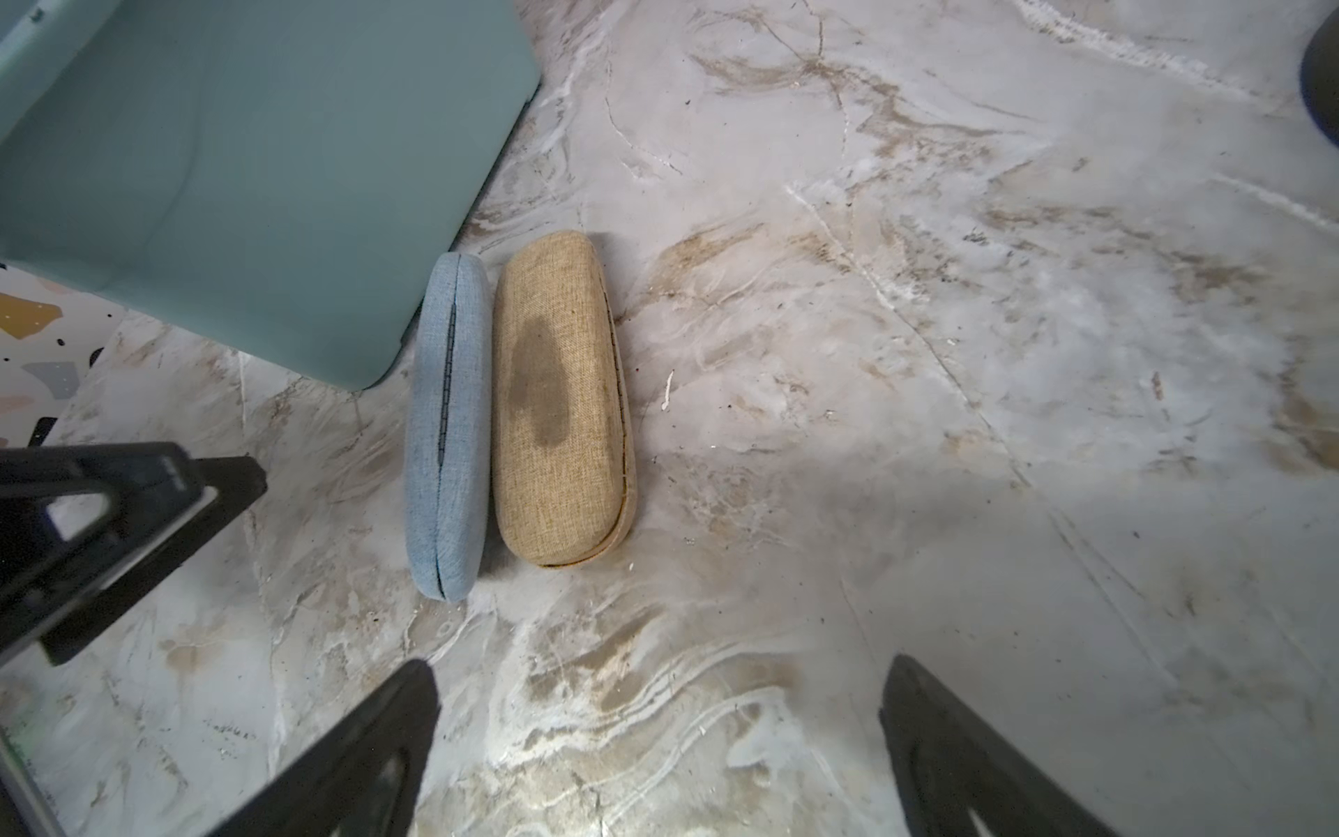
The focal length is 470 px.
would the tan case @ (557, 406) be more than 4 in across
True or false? False
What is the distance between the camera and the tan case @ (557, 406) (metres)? Approx. 0.203 m
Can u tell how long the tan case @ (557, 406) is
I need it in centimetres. Approx. 15.4 cm
